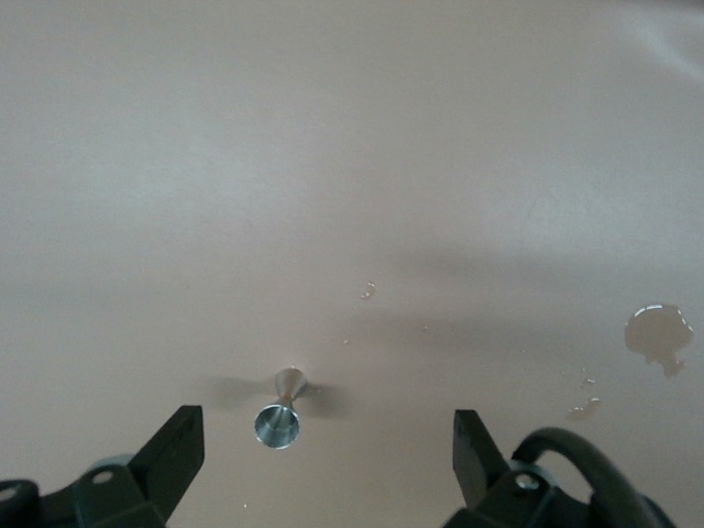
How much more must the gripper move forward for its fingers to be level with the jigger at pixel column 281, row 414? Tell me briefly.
Roughly 28.8 cm.

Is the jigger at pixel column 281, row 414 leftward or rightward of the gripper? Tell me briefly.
Left!

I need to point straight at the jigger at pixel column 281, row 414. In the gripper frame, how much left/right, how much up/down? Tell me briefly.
Go 7.1 cm left and 12.1 cm down.

